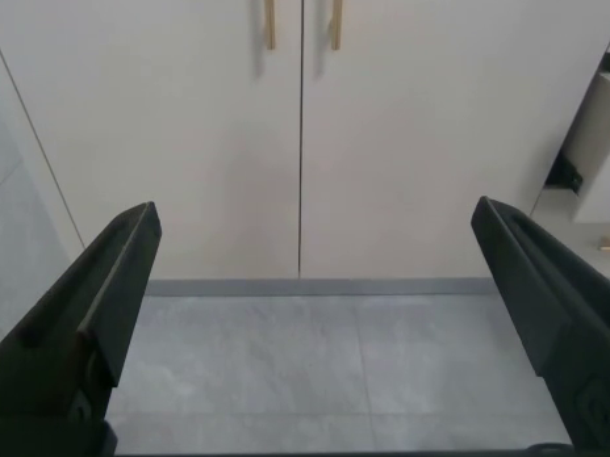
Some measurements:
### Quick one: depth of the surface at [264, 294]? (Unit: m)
0.967 m from the camera.

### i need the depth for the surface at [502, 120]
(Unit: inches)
Roughly 25.5 in from the viewpoint.

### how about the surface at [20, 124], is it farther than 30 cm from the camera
yes

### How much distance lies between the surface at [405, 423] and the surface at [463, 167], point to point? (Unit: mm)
Estimated: 463 mm.

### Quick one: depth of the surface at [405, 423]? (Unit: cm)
Roughly 77.0 cm.

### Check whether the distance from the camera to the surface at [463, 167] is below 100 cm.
yes

